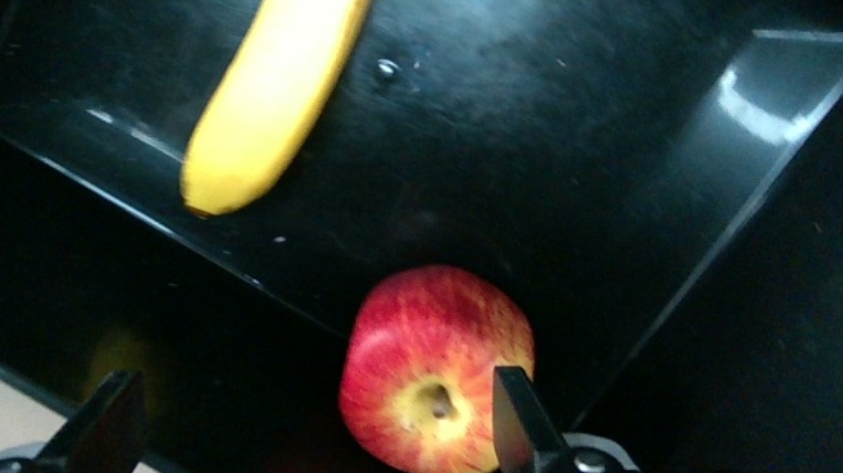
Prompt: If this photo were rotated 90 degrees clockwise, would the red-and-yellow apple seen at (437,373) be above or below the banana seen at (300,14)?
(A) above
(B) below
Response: (B) below

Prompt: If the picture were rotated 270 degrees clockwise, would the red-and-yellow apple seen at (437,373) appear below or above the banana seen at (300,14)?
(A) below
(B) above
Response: (B) above

